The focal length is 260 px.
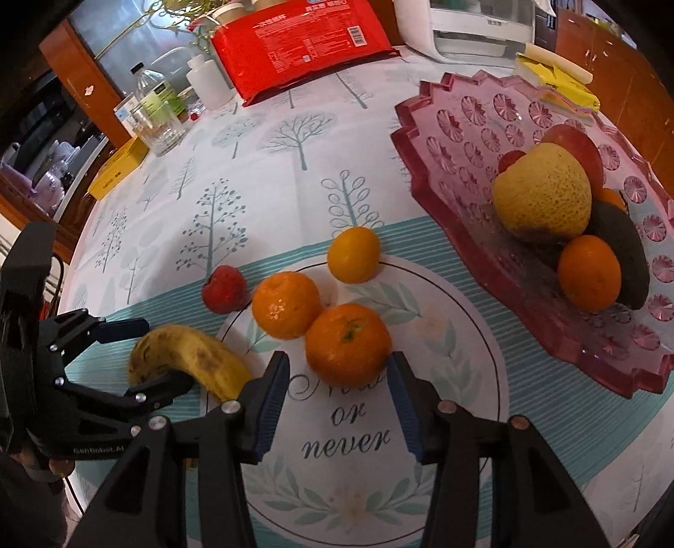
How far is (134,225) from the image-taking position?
10.75 inches

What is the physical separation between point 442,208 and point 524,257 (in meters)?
0.086

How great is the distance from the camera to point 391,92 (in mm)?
259

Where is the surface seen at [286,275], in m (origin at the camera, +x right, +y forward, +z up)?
(-0.029, 0.144, 0.008)

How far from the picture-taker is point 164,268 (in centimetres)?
21.7

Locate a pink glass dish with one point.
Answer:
(464,139)

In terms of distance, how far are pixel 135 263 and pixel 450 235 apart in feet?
1.048

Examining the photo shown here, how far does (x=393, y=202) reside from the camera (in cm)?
18.6

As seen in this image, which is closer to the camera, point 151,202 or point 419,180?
point 419,180

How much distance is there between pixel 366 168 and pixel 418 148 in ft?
0.319

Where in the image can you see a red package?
(303, 47)

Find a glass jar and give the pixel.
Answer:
(158, 127)

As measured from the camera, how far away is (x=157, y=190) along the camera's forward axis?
0.291m

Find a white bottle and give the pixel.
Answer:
[209,82]

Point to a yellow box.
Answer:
[116,169]

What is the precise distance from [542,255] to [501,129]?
123 mm

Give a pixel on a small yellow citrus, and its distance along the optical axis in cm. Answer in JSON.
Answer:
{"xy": [353, 254], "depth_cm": 14.6}

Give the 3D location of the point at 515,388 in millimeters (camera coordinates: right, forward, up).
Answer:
(106, 119, -59)

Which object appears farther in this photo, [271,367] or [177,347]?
[177,347]

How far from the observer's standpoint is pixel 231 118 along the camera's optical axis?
32.5 cm

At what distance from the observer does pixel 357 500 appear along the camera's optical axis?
0.372ft

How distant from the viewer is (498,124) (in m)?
0.161

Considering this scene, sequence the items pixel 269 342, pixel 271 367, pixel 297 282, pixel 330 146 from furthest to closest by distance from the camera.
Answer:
pixel 330 146, pixel 269 342, pixel 297 282, pixel 271 367
